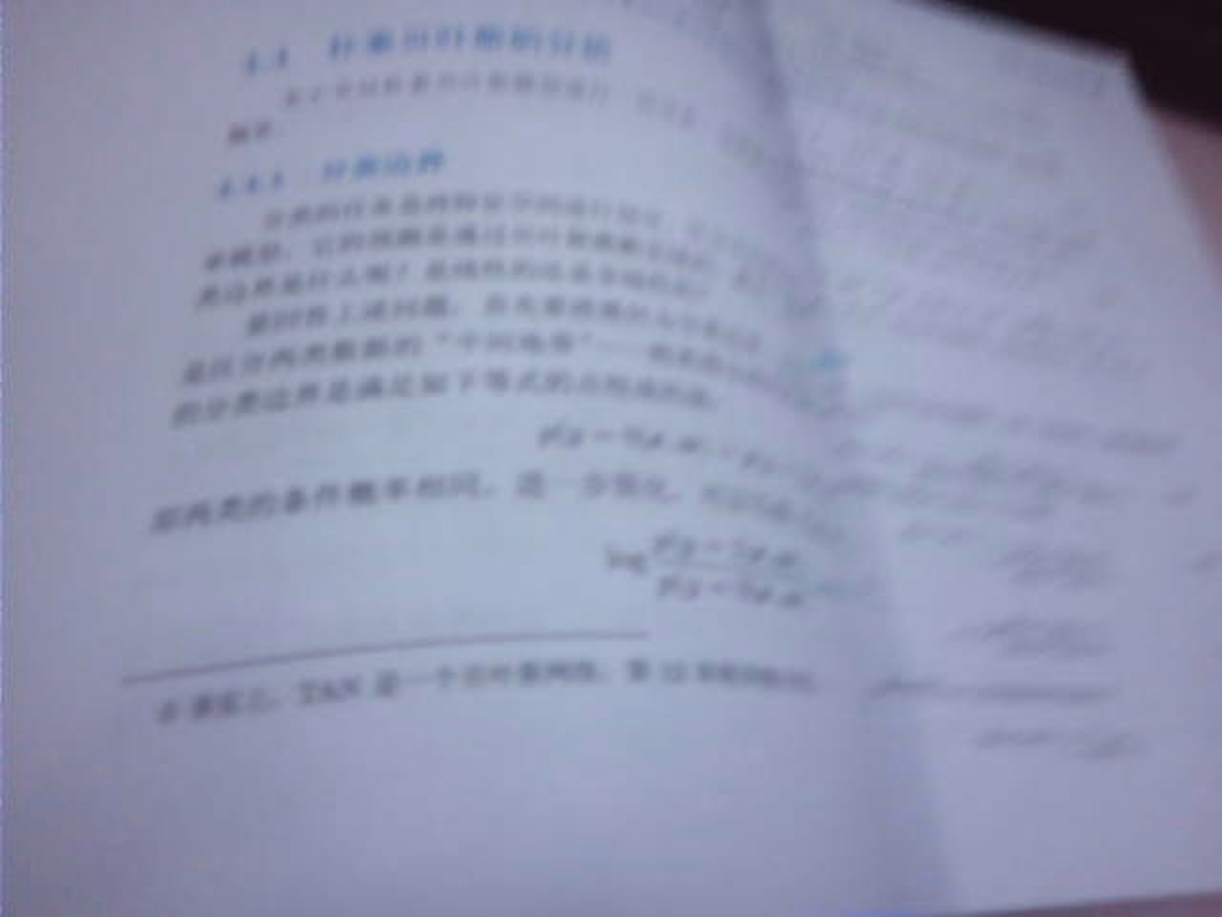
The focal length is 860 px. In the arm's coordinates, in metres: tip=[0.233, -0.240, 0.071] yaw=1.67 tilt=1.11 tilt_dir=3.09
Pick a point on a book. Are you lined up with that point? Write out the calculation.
Book: pixel (571, 478)
Spot straight below the gripper: (542, 808)
Error right in the picture ≈ -0.003 m
Error up in the picture ≈ 0.032 m
Picture right, in the arm's axes = (cos(yaw), sin(yaw)) = (cos(1.67), sin(1.67)) = (-0.099, 0.995)
Picture up, in the arm's axes = (-sin(yaw), cos(yaw)) = (-0.995, -0.099)
Move = error right × picture right + error up × picture up = -0.003 × (-0.099, 0.995) + 0.032 × (-0.995, -0.099) = (-0.032, -0.006) m
New position = tip + move = (0.233, -0.240) + (-0.032, -0.006) = (0.201, -0.246) m
Distance to move = √((-0.032)² + (-0.006)²) = 0.033 m
Lined up (within 0.02 m)? 0.033 ≥ 0.02, so no
